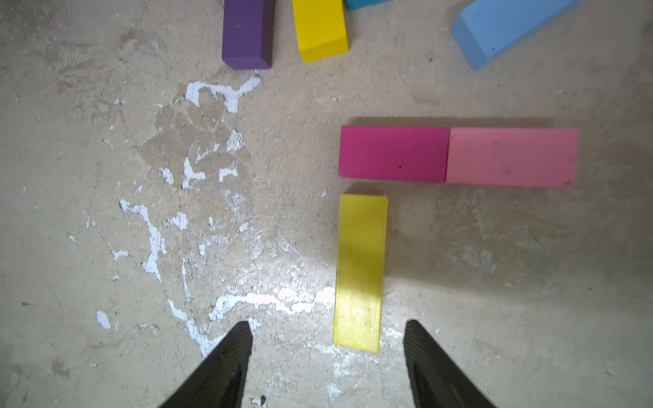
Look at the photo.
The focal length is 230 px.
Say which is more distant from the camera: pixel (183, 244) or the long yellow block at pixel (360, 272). It would be pixel (183, 244).
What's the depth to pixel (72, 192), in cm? 20.1 cm or so.
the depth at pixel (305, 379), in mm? Around 166 mm.
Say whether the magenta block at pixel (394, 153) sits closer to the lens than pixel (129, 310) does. yep
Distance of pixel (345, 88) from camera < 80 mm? nope
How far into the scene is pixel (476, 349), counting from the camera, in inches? I'd estimate 5.6 in.
